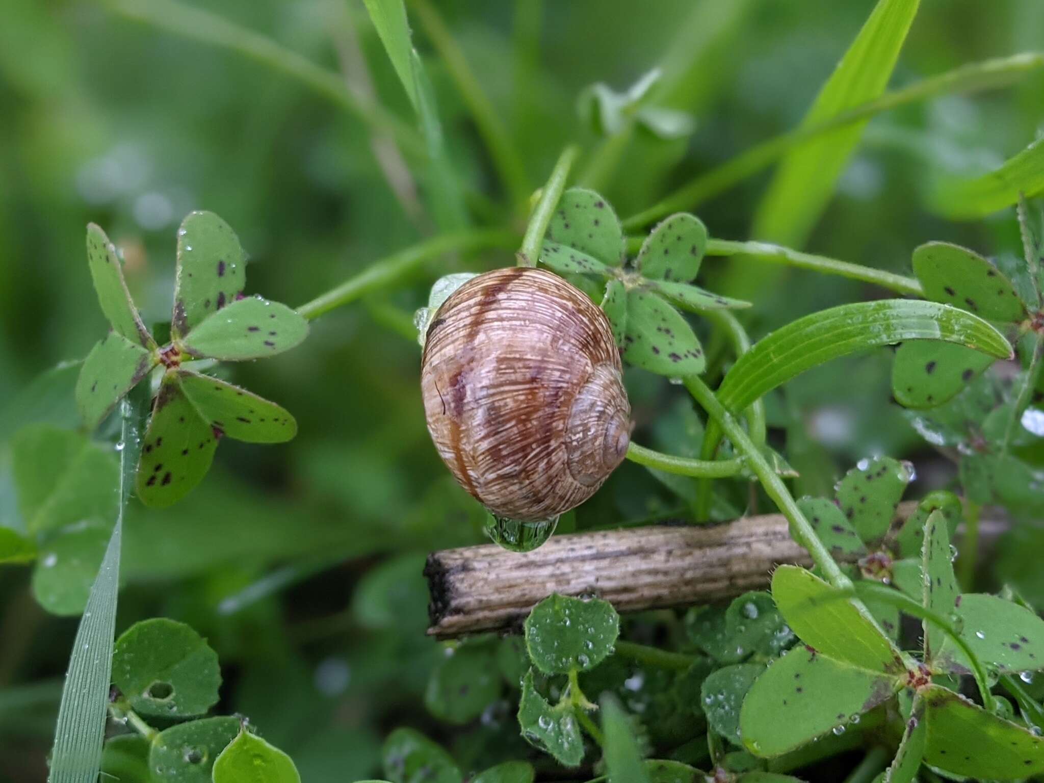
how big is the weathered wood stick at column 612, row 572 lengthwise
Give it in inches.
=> 1.9
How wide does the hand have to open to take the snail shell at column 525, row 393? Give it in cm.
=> 2.0
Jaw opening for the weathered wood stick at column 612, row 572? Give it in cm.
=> 0.7
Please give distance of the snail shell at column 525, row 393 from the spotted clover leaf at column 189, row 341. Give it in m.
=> 0.031
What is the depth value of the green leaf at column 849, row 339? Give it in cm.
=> 10.8
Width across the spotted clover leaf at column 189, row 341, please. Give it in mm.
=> 17
